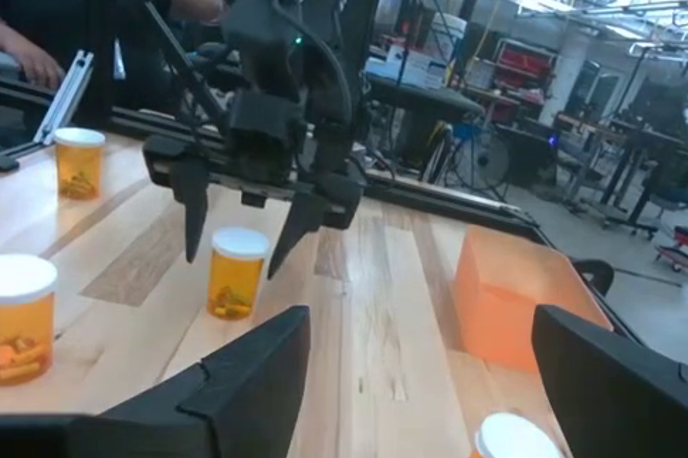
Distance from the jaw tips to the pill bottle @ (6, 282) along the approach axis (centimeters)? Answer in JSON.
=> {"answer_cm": 13.2}
